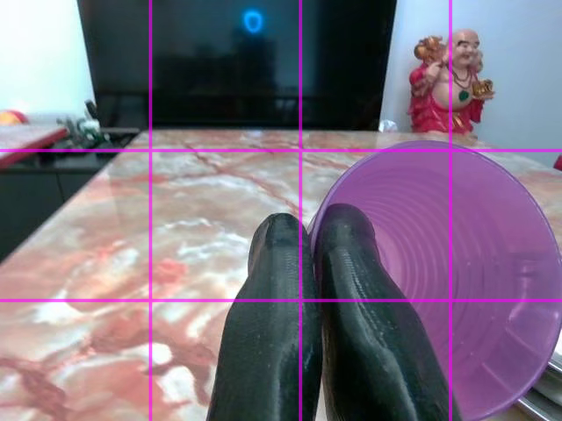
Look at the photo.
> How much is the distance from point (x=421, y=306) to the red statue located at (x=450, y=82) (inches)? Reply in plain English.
Straight-line distance, point (x=421, y=306) to the red statue located at (x=450, y=82): 57.5 in.
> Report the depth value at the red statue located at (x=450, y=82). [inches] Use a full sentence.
Looking through the camera, the red statue located at (x=450, y=82) is about 54.1 in away.
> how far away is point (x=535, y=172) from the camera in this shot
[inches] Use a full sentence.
The distance from the camera to point (x=535, y=172) is 28.1 in.
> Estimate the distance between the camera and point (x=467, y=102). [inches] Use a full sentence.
The distance between the camera and point (x=467, y=102) comes out to 54.9 in.
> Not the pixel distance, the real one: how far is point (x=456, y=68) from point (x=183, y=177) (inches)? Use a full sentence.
Measured in 3D, the distance from point (x=456, y=68) to point (x=183, y=177) is 48.7 in.
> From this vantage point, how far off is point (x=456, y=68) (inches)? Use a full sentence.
The camera sees point (x=456, y=68) at a depth of 54.5 in.
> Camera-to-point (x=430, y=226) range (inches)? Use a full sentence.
Along the camera's viewing axis, point (x=430, y=226) is 5.4 in out.
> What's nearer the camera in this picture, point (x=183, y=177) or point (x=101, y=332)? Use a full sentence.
Depth-wise, of point (x=183, y=177) and point (x=101, y=332), the nearer is point (x=101, y=332).
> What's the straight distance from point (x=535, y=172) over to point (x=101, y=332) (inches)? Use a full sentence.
In the real scene, point (x=535, y=172) and point (x=101, y=332) are separated by 31.3 in, point to point.
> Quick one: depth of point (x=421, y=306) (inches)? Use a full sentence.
The picture puts point (x=421, y=306) at a depth of 5.6 in.
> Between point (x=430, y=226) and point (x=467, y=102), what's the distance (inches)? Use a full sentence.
The Euclidean distance from point (x=430, y=226) to point (x=467, y=102) measures 58.3 in.
